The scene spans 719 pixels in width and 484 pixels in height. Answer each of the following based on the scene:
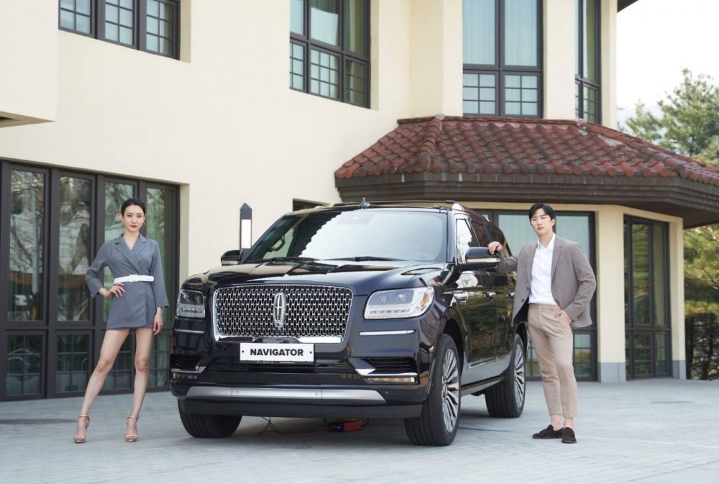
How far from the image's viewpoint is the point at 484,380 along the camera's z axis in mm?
9883

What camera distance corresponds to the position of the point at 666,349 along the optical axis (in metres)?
20.3

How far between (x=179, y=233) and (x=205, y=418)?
6.34 meters

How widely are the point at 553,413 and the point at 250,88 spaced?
792 centimetres

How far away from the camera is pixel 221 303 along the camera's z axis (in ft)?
27.7

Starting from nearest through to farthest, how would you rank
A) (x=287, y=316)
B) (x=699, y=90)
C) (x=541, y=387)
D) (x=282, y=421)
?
(x=287, y=316) → (x=282, y=421) → (x=541, y=387) → (x=699, y=90)

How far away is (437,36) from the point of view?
1867 cm

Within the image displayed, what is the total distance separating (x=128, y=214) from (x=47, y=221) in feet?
14.8

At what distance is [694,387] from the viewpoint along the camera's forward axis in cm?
1734

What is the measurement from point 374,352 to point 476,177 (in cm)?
883

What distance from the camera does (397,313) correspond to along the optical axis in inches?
317

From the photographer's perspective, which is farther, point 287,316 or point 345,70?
point 345,70

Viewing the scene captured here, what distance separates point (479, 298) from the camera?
9555 mm

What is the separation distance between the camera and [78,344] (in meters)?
13.4

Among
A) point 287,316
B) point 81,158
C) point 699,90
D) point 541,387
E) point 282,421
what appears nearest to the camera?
point 287,316

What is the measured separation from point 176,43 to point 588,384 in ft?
26.5

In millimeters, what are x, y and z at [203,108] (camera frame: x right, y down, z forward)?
(-2061, -1763, 14758)

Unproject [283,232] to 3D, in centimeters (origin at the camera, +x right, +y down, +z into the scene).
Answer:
(-67, -8, 991)

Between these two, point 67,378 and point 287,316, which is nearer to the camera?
point 287,316

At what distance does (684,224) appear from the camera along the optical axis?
21703 millimetres

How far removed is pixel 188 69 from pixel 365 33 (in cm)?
469

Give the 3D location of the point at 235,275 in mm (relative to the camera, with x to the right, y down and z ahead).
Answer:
(-950, 253, 8578)

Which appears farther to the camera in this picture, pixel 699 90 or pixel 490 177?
pixel 699 90
